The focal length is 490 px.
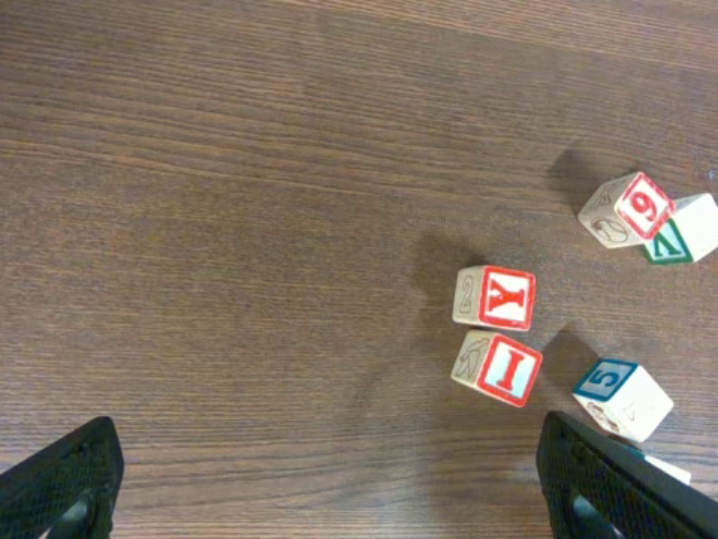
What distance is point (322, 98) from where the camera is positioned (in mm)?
270

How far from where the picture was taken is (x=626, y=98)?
1.041 feet

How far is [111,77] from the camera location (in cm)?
24.5

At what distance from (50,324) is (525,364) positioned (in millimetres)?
239

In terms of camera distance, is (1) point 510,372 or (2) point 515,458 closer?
(1) point 510,372

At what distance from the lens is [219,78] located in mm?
258

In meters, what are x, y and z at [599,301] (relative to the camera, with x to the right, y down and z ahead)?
(0.145, 0.019, 0.301)

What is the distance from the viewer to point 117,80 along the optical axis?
9.67 inches

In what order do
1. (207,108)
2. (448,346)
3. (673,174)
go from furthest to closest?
(673,174) > (448,346) > (207,108)

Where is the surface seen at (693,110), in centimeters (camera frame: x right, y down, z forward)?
(22.0, -10.5, 32.9)

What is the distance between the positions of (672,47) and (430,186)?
0.654 feet

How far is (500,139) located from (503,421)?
164 millimetres

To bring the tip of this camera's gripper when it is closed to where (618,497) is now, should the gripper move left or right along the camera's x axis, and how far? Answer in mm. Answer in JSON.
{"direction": "right", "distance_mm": 44}

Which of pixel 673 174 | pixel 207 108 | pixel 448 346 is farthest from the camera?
pixel 673 174

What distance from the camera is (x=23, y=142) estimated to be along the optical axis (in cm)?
23.3

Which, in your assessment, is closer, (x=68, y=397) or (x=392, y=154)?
(x=68, y=397)

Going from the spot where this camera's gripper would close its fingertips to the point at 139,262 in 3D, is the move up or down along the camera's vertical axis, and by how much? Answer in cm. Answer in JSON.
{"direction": "up", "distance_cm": 3.7}

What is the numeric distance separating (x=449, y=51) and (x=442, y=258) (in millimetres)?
124

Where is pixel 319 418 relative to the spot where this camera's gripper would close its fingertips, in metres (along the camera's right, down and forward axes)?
(-0.015, 0.045, 0.161)

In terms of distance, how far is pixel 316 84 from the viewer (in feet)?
0.89

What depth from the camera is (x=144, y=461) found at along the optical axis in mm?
234

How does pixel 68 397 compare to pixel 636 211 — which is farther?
pixel 636 211

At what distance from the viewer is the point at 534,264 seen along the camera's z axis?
0.29m

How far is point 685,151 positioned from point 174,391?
1.134 ft

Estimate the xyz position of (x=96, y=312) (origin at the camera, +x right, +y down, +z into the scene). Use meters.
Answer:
(-0.131, 0.021, 0.234)

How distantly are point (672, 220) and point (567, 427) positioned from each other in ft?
0.80

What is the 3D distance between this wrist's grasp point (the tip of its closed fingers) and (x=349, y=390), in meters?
0.17
